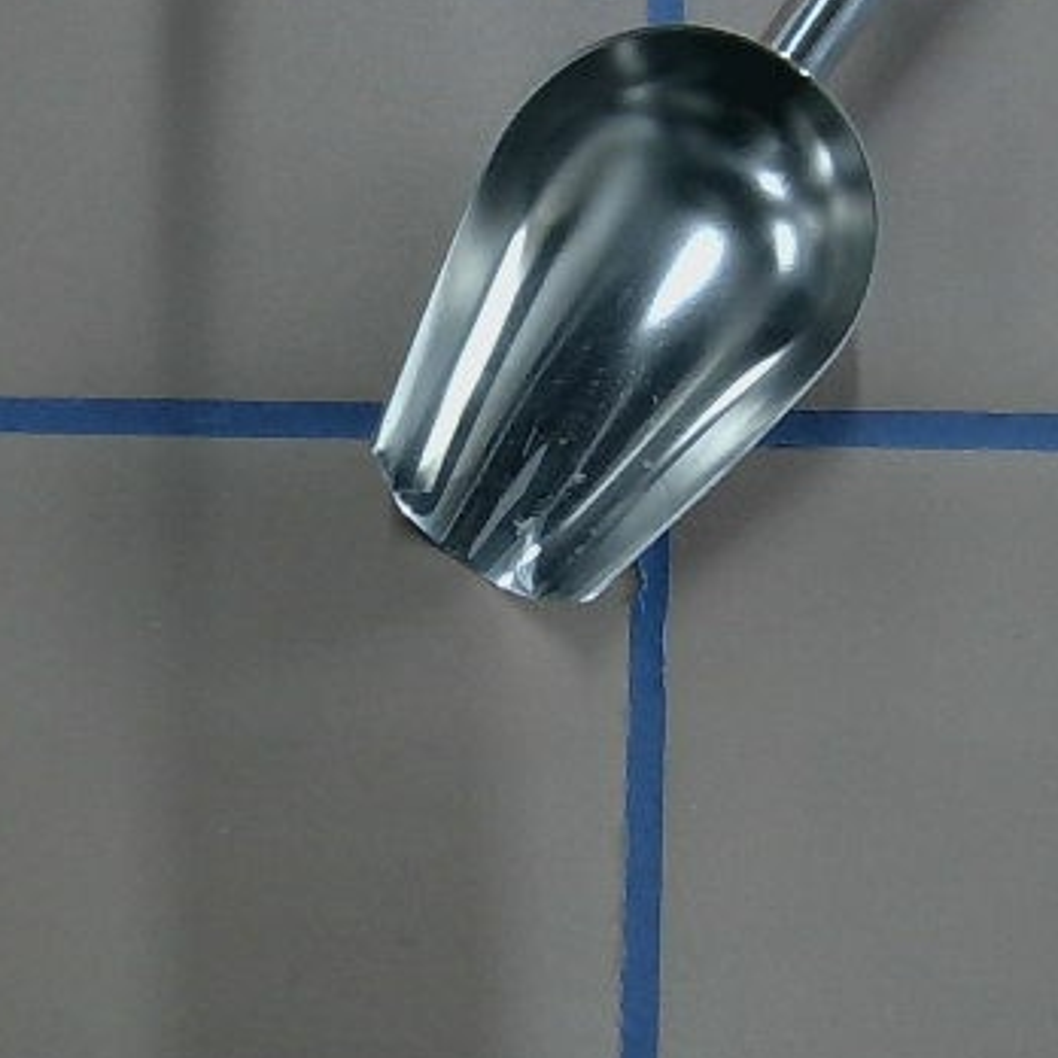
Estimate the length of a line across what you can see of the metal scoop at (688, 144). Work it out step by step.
Actual span ≈ 8.5 cm
Edges: (545, 86), (877, 222)
Span in the image = √((877 - 545)² + (222 - 86)²) = 359 px
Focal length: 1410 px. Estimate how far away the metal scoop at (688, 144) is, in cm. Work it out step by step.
Depth = focal length × actual span / span in the image = 1410 × 8.5 / 359 = 33.4 cm
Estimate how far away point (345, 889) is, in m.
0.372
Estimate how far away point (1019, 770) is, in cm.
36.1
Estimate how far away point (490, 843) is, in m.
0.370
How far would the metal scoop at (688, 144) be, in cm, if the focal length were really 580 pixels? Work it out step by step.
Depth = focal length × actual span / span in the image = 580 × 8.5 / 359 = 13.7 cm
